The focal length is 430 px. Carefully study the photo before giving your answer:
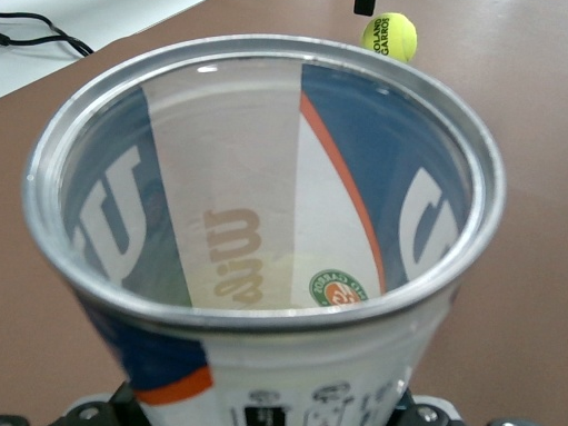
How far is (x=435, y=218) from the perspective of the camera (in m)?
0.114

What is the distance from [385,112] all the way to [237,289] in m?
0.086

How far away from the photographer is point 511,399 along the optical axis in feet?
0.821

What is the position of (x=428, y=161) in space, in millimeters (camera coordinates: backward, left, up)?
(-115, -39, 14)

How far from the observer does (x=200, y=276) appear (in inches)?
6.15

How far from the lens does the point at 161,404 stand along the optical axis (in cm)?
8.7

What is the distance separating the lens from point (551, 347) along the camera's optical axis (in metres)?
0.276

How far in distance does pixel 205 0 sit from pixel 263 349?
730 millimetres

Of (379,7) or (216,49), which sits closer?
(216,49)

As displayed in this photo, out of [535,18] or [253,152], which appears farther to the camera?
[535,18]

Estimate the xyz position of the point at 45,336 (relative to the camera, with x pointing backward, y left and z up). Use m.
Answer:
(-0.270, 0.149, -0.077)

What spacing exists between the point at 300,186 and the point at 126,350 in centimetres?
8.5

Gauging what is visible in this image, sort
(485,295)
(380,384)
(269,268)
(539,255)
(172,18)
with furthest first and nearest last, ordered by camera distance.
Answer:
(172,18), (539,255), (485,295), (269,268), (380,384)

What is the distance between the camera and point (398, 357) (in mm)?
81

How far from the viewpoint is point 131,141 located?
118 millimetres

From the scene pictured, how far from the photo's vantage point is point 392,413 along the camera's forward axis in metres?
0.115

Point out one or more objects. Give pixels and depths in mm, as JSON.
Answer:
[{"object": "can", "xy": [271, 270], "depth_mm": 165}, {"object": "ball", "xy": [388, 33], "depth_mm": 496}]

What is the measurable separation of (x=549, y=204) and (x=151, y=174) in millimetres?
372
